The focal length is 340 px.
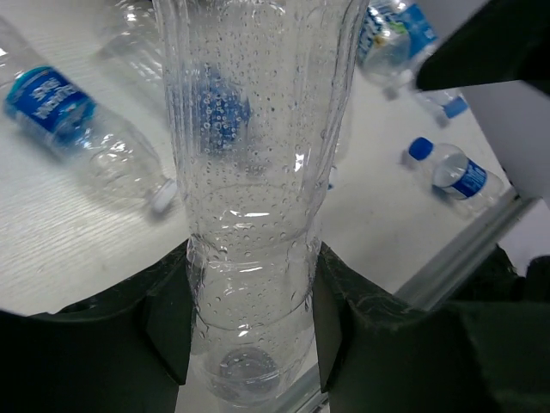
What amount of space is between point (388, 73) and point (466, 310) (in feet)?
1.86

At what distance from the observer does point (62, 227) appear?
0.30 metres

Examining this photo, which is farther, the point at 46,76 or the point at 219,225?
the point at 46,76

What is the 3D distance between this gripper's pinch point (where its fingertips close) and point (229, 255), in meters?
0.02

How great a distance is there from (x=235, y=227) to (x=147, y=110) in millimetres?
283

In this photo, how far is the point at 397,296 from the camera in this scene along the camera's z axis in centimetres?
44.4

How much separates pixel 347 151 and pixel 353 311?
412 mm

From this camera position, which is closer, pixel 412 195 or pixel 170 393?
pixel 170 393

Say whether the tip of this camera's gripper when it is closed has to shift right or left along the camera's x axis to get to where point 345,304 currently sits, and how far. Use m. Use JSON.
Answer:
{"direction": "right", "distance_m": 0.023}

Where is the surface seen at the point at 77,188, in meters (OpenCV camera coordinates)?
(-0.178, -0.020, 0.312)

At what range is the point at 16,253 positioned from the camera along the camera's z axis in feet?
0.92

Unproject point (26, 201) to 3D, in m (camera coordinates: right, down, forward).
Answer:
(-0.212, -0.007, 0.292)

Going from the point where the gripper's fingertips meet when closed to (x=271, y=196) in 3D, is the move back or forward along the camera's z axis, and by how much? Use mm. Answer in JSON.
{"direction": "back", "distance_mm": 29}

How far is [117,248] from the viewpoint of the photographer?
1.034 ft

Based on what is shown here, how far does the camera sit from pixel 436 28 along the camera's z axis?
2.097ft

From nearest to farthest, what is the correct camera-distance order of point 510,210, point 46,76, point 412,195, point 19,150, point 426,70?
1. point 426,70
2. point 46,76
3. point 19,150
4. point 412,195
5. point 510,210

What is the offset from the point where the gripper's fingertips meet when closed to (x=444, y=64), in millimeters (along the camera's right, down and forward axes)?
(86, -83, 3)

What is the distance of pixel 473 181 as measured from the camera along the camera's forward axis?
47.7 cm

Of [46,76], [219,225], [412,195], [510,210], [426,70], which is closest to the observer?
[219,225]

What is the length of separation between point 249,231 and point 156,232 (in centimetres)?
23.4

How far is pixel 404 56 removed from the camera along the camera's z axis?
0.50m

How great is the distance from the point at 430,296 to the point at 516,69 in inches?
14.45

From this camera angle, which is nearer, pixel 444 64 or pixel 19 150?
pixel 444 64

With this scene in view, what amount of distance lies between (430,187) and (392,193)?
0.266 ft

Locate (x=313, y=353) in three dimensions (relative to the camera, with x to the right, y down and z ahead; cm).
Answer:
(5.0, 16.0, 37.6)

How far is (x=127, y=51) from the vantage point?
1.181ft

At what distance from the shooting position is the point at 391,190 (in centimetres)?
48.0
